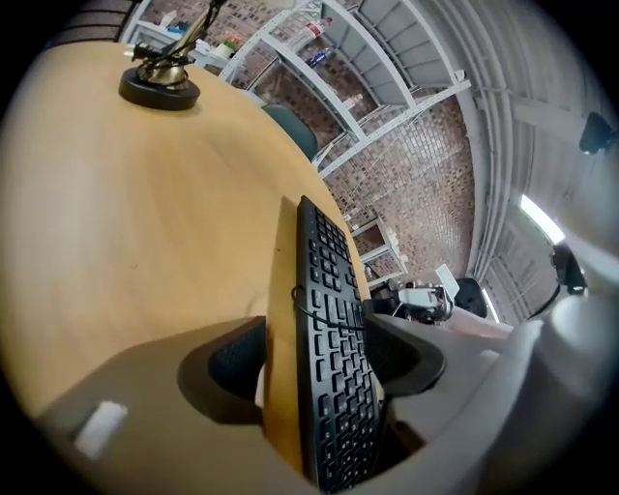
viewer distance to the keyboard at (333, 357) (m) = 0.113
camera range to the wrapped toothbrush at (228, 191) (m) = can't see any wrapped toothbrush
depth of the spot at pixel (196, 289) (m) = 0.083
